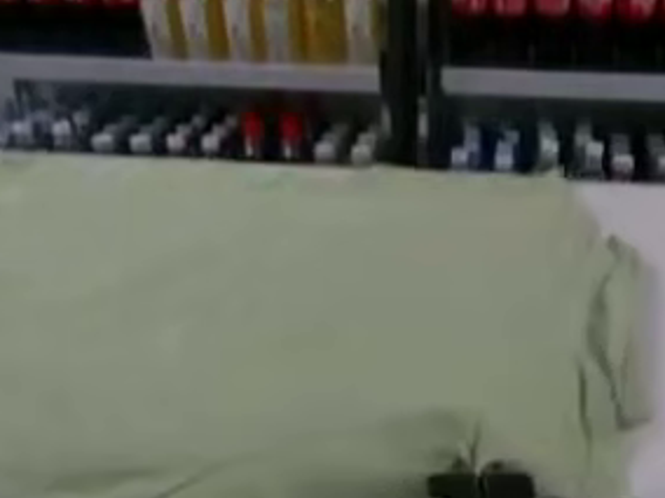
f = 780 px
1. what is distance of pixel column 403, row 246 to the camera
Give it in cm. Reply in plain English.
Its depth is about 56.9cm.
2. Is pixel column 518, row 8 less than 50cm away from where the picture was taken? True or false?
False.
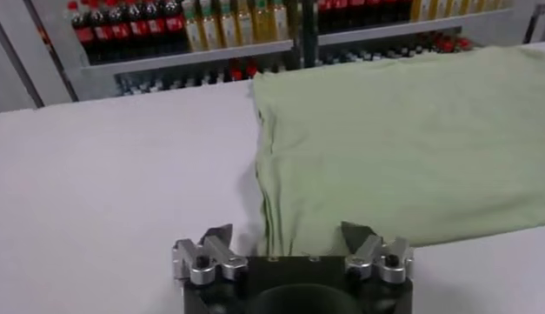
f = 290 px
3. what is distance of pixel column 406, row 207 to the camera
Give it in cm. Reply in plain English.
Its depth is about 26.1cm.
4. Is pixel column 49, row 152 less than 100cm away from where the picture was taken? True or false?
True.
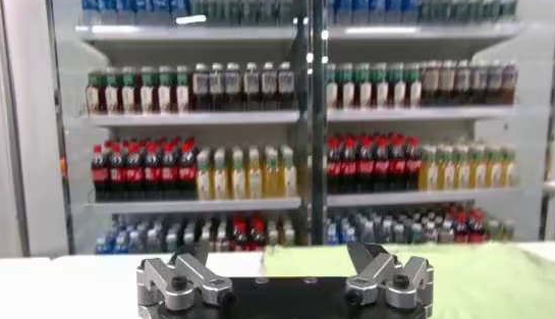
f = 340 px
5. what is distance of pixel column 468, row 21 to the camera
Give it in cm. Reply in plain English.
Its depth is about 153.8cm.
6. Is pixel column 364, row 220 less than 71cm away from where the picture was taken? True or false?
False.
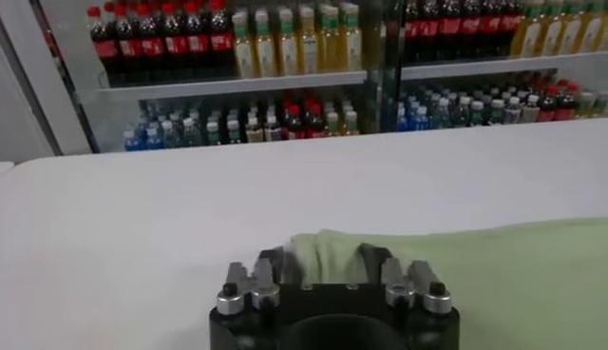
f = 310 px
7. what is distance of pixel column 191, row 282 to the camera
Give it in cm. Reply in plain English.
Its depth is about 22.4cm.
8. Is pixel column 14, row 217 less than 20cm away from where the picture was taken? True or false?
False.
